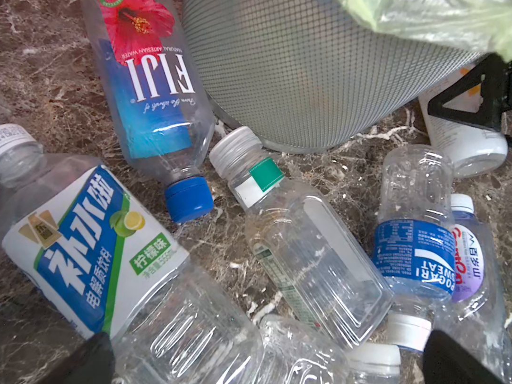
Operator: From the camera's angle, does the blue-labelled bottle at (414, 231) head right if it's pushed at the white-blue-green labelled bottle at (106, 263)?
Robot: no
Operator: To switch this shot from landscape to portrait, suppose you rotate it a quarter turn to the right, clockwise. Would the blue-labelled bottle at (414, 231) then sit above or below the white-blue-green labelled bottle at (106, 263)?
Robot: below
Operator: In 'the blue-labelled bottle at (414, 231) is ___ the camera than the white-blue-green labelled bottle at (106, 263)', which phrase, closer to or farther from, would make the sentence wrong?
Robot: closer to
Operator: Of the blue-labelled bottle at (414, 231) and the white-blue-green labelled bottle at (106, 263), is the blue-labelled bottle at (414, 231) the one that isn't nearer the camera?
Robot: yes
